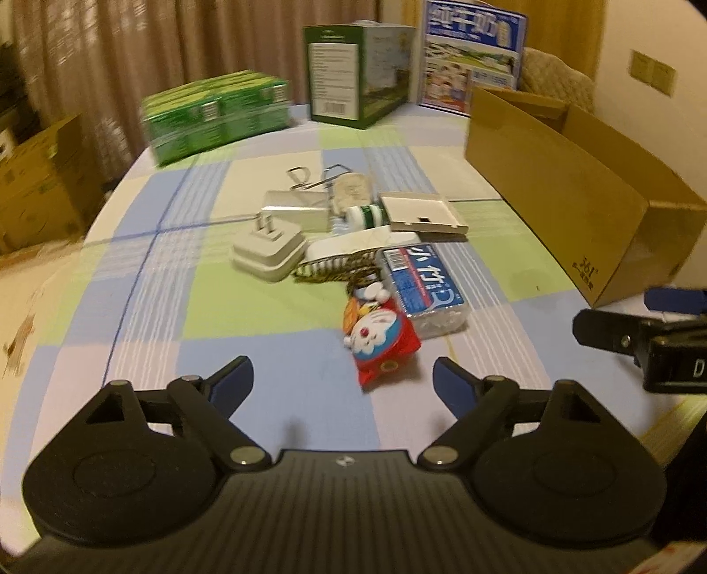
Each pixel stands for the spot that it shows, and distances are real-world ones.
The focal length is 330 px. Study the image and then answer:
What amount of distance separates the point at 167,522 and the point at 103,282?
14.31 inches

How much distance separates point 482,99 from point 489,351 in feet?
1.20

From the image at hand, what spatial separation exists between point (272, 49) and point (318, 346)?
147.8cm

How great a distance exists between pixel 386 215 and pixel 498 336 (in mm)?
169

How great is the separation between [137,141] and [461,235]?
5.554 ft

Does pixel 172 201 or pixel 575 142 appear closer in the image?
pixel 172 201

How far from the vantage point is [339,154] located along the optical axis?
0.50 meters

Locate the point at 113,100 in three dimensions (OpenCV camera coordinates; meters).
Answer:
(-1.141, -0.891, 1.144)

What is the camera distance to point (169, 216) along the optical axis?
1.270 feet

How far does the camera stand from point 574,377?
221 millimetres

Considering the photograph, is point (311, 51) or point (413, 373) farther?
point (311, 51)

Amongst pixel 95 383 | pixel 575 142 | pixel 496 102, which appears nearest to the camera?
pixel 95 383

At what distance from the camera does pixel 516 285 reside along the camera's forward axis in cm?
29.8

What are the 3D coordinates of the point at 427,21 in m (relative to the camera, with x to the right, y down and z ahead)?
(0.185, -0.576, 0.547)

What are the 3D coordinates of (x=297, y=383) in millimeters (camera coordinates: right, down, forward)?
(-34, 75, 229)

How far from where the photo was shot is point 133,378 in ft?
0.73

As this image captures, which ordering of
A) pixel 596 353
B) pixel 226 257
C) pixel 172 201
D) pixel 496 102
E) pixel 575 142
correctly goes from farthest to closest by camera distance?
pixel 575 142, pixel 172 201, pixel 496 102, pixel 226 257, pixel 596 353

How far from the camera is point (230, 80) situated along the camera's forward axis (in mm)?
566

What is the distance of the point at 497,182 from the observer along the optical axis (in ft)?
1.37

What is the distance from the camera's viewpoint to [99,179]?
1.01 m

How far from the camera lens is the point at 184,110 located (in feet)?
1.48

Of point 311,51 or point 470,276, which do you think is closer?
point 470,276

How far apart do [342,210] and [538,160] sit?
0.24 metres
